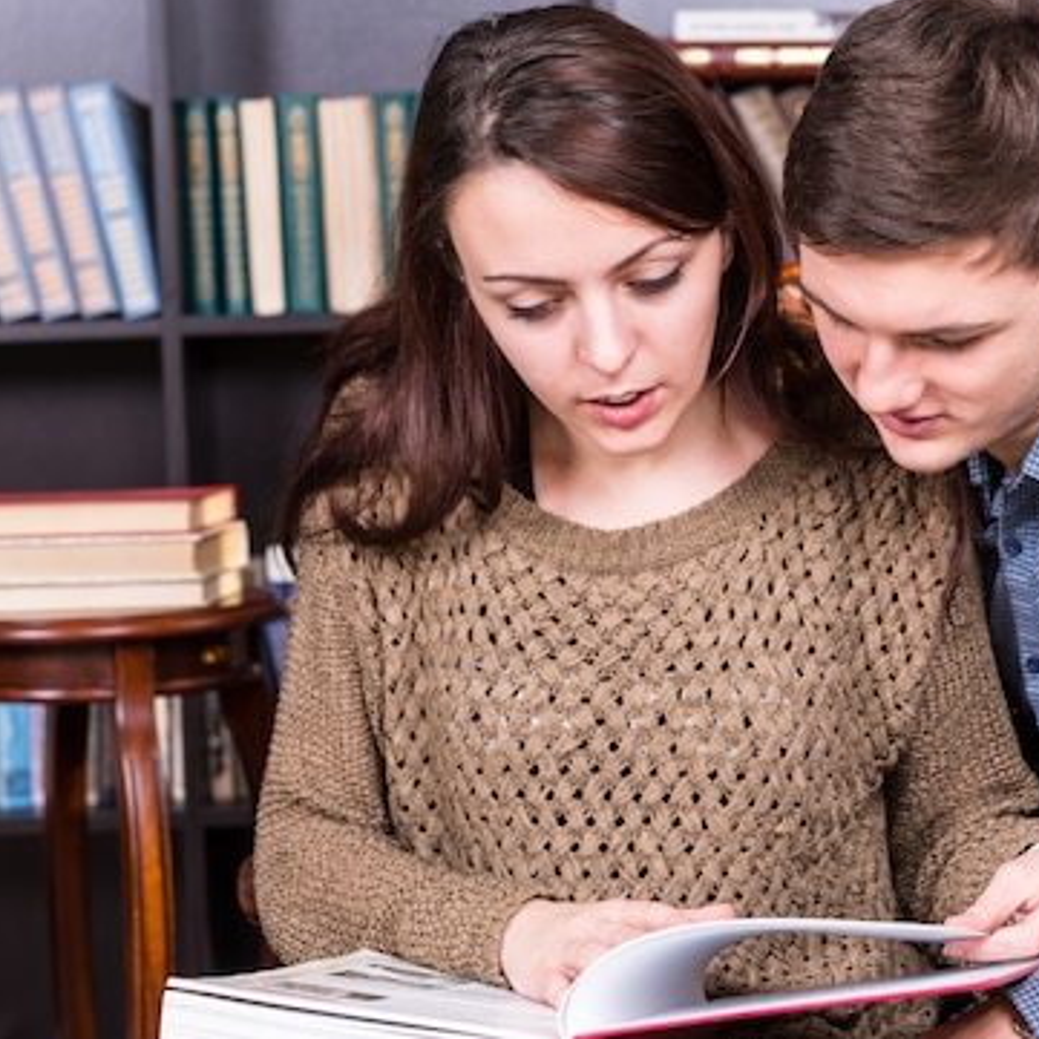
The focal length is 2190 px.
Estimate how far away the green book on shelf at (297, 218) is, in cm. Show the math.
Edge pixels: (295, 97), (307, 314)
True size ≈ 26.1 cm
Size in the image = √((307 - 295)² + (314 - 97)²) = 217 px
Distance from the camera = focal length · true size / size in the image = 2190 · 26.1 / 217 = 263.4 cm
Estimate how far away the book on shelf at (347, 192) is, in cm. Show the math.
Edge pixels: (341, 97), (358, 311)
True size ≈ 25.7 cm
Size in the image = √((358 - 341)² + (311 - 97)²) = 215 px
Distance from the camera = focal length · true size / size in the image = 2190 · 25.7 / 215 = 261.8 cm
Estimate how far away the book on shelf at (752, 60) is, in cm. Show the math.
Edge pixels: (675, 52), (831, 51)
True size ≈ 17.7 cm
Size in the image = √((831 - 675)² + (52 - 51)²) = 156 px
Distance from the camera = focal length · true size / size in the image = 2190 · 17.7 / 156 = 248.5 cm
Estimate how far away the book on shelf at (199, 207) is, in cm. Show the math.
Edge pixels: (192, 99), (206, 314)
True size ≈ 25.9 cm
Size in the image = √((206 - 192)² + (314 - 99)²) = 215 px
Distance from the camera = focal length · true size / size in the image = 2190 · 25.9 / 215 = 263.8 cm
